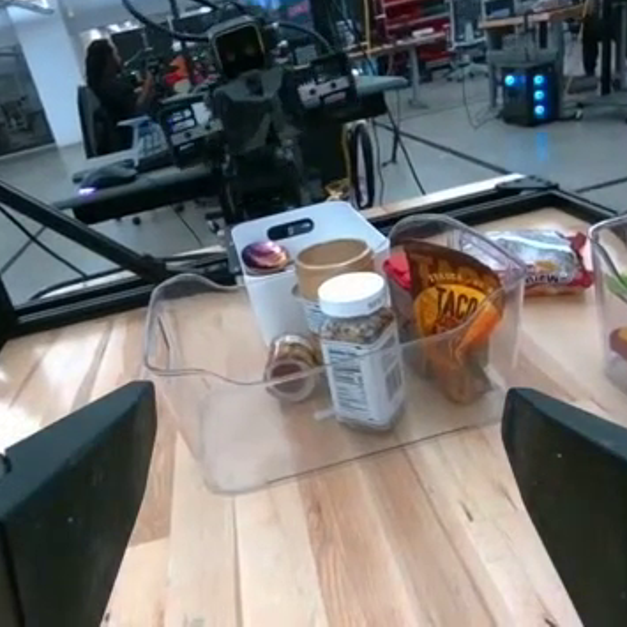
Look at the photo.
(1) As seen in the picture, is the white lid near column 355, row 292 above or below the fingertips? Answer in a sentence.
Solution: In the picture, the white lid near column 355, row 292 is above the fingertips.
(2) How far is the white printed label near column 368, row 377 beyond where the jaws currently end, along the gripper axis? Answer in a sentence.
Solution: The forward distance from the fingertips along the gripper's pointing direction to the white printed label near column 368, row 377 is 231 mm.
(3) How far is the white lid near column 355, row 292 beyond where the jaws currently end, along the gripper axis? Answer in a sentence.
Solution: The forward distance from the fingertips along the gripper's pointing direction to the white lid near column 355, row 292 is 264 mm.
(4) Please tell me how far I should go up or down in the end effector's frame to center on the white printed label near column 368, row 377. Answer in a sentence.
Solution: For the arm to point straight at the white printed label near column 368, row 377, its up/down shift in gripper coordinates is 111 mm down.
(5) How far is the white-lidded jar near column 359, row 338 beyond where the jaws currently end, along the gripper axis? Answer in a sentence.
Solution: The forward distance from the fingertips along the gripper's pointing direction to the white-lidded jar near column 359, row 338 is 254 mm.
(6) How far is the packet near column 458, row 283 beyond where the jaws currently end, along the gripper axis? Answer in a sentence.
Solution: The forward distance from the fingertips along the gripper's pointing direction to the packet near column 458, row 283 is 279 mm.
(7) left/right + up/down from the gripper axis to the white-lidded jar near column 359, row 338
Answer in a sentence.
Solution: Aligning the claw with the white-lidded jar near column 359, row 338 in gripper coordinates takes 41 mm right and 94 mm down.
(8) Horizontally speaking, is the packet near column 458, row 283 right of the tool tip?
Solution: Yes.
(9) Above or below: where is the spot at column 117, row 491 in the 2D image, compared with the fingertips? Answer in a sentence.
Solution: The spot at column 117, row 491 appears below the fingertips in the 2D image.
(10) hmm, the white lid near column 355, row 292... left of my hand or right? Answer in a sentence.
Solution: Aligning the TCP with the white lid near column 355, row 292 requires a shift to the right.
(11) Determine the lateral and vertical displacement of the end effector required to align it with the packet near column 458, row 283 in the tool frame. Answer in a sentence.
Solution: The alignment correction needed for the packet near column 458, row 283 in the gripper frame is 111 mm right and 63 mm down.
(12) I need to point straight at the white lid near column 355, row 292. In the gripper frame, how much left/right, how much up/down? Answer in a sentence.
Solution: The alignment correction needed for the white lid near column 355, row 292 in the gripper frame is 39 mm right and 65 mm down.
